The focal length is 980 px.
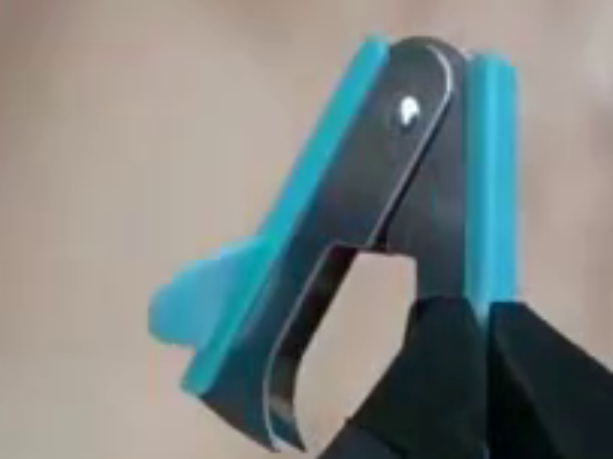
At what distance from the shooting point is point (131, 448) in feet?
0.835

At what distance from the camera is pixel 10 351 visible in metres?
0.241

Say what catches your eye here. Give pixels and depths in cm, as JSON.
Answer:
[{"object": "teal staple remover", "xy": [342, 221], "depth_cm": 11.8}]

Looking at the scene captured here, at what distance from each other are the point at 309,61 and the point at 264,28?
0.066ft

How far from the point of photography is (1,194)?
0.817ft

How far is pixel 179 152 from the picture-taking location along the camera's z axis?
0.286 metres

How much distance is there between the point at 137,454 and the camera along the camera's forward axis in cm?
25.5

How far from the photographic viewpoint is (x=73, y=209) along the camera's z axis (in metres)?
0.261

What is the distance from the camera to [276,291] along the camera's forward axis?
0.122 meters

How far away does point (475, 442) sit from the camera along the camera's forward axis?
7.3cm

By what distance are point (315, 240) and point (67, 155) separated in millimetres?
158

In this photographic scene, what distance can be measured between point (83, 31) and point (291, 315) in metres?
0.179

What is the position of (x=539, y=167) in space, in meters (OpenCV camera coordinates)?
(0.098, -0.026, 0.403)

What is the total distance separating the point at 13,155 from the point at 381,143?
0.161 m

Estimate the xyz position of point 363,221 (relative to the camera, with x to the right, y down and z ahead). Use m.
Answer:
(0.007, -0.001, 0.116)

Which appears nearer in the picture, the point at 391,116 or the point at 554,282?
the point at 391,116
